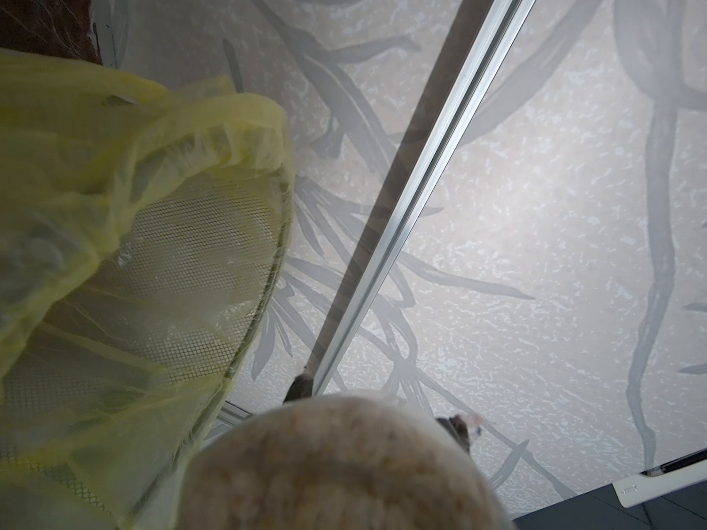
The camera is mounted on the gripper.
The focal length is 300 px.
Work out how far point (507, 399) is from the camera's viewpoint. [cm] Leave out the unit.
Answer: 50.8
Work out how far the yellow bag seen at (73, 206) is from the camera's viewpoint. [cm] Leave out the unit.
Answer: 7.1
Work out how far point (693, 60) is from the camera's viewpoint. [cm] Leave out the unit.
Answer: 24.2
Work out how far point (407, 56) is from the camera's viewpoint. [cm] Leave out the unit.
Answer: 29.4
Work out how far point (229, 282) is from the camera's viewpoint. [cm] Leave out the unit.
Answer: 29.0
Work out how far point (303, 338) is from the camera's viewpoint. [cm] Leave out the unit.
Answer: 57.4
